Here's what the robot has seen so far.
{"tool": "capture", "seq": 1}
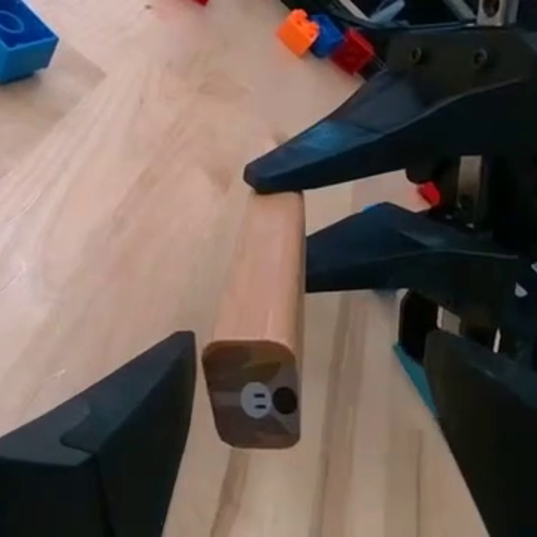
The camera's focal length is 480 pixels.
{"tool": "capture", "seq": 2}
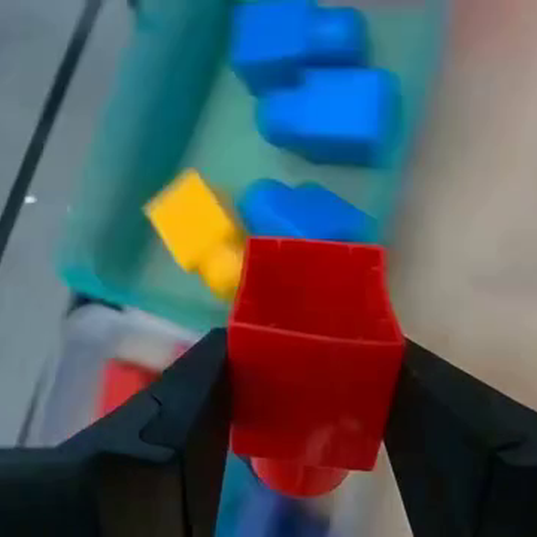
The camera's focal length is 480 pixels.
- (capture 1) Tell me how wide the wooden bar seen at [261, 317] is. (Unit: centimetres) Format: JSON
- {"value_cm": 1.5}
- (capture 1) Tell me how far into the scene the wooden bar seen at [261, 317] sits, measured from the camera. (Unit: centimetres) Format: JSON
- {"value_cm": 8.8}
